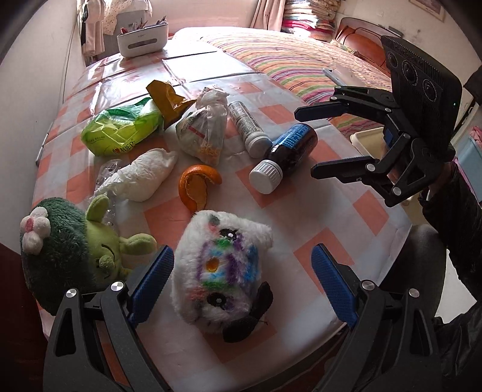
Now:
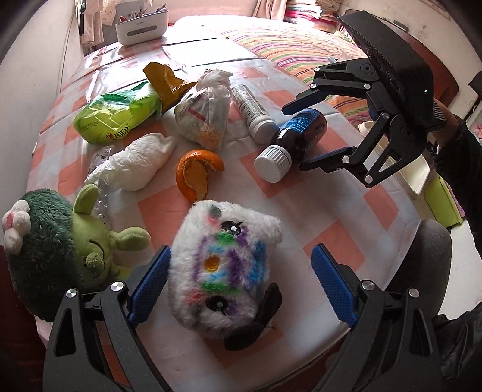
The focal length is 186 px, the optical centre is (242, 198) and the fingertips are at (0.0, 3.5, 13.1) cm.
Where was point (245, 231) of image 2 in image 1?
[240, 237]
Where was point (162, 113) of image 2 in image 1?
[164, 128]
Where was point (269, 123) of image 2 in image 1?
[263, 139]
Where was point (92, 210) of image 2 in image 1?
[103, 218]
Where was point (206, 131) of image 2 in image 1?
[205, 147]
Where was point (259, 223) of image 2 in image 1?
[252, 231]
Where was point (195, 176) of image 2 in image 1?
[196, 189]
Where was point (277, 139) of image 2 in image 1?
[270, 153]
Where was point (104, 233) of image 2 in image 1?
[114, 238]
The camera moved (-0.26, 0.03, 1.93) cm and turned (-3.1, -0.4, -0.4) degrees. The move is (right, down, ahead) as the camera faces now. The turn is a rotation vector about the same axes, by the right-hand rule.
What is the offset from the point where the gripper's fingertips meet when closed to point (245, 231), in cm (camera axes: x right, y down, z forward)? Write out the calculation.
Match in image 1: (240, 237)
Lens distortion: small
With the camera's turn undone = (240, 237) rotated by (3.1, 0.4, 0.4) degrees = (241, 227)
Shift in x = 241 - 245 = -4 px, too small to triangulate
Estimated depth: about 11.3 cm
Right of the camera = (x - centre x) * depth / focal length = (245 - 242) * 11.3 / 186 = 0.2 cm
Down from the camera = (y - centre y) * depth / focal length = (231 - 198) * 11.3 / 186 = 2.0 cm
From the fingertips = (right, down, depth) - fingertips = (0.2, 2.0, 11.3) - (0.0, 3.5, 13.1) = (0.2, -1.5, -1.8) cm
Would closing now pinch that exact spot? no
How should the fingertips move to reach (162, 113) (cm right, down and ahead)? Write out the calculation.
Match in image 1: (164, 128)
Lens distortion: too large to triangulate
Estimated depth: about 21.3 cm
Right of the camera: about -10.7 cm
Down from the camera: about -11.4 cm
From the fingertips = (right, down, depth) - fingertips = (-10.7, -11.4, 21.3) - (0.0, 3.5, 13.1) = (-10.7, -14.9, 8.2) cm
Would closing now pinch that exact spot? no
